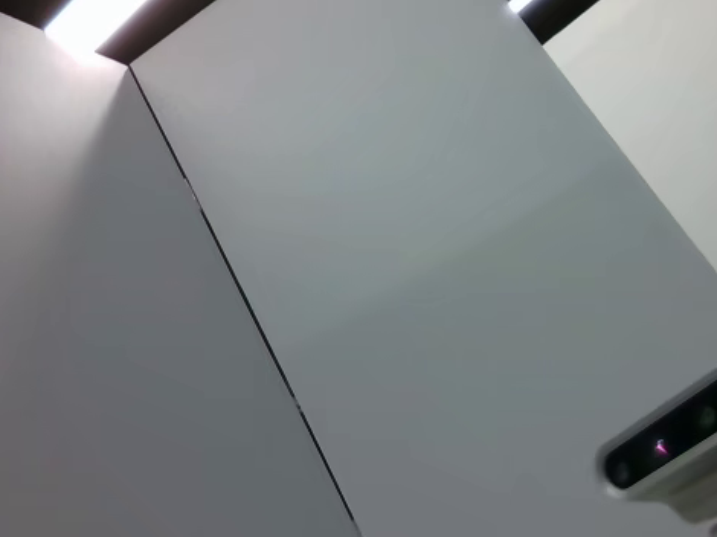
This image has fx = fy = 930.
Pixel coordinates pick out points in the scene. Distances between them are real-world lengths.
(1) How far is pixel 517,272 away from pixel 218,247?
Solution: 342 millimetres.
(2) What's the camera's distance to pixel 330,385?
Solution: 952 millimetres.
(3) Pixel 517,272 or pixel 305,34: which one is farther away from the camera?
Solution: Pixel 305,34.
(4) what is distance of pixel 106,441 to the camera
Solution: 712 millimetres.
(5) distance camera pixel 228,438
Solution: 836 millimetres.
